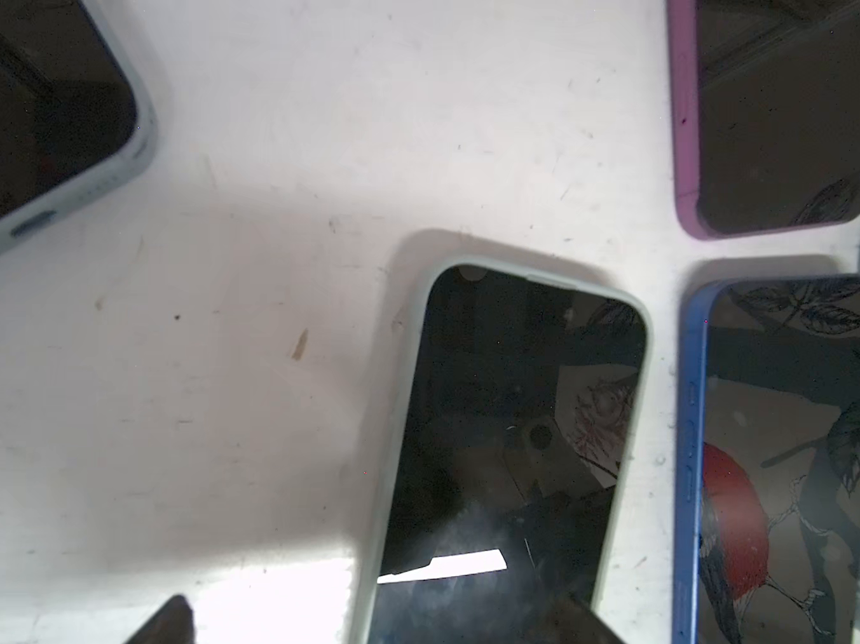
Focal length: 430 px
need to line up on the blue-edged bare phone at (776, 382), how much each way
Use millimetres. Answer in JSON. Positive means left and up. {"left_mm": -134, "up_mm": 22}
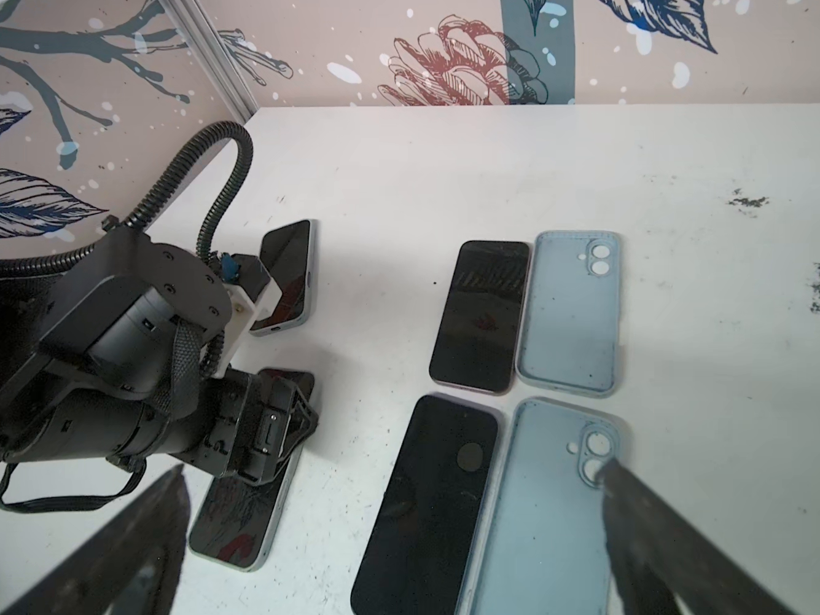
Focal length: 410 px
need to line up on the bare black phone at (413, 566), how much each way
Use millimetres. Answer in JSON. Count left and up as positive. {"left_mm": -11, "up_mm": -215}
